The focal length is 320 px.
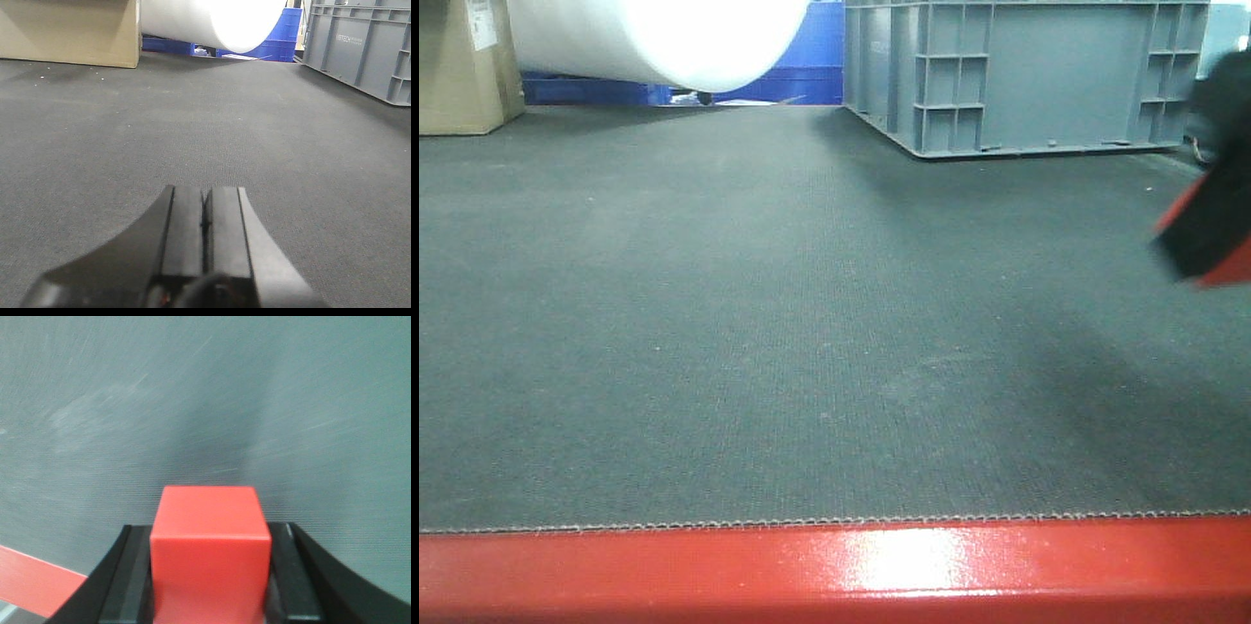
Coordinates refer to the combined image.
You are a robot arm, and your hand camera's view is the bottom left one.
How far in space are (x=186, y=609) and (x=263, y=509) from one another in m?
0.123

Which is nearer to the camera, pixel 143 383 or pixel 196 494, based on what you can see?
pixel 196 494

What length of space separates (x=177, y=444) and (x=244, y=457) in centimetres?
4.8

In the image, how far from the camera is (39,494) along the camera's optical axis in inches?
8.53

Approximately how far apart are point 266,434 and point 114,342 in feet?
0.438

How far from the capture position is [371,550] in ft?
0.635

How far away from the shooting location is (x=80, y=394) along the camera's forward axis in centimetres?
23.2

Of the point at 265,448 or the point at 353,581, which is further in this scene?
the point at 265,448

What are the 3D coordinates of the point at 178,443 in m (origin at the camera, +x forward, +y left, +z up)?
(0.224, 0.019, 0.011)

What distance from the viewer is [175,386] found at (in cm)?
23.4

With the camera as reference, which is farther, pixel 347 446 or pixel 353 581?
pixel 347 446

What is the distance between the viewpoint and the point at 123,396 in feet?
0.760

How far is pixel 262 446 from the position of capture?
221mm

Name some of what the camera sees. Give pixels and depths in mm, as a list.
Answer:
- magnetic block (210,547): 87 mm

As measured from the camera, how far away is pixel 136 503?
21.4cm

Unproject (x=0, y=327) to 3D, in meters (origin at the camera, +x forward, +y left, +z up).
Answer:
(0.244, 0.156, 0.101)

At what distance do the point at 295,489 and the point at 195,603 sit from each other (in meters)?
0.136

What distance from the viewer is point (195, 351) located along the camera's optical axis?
229 millimetres
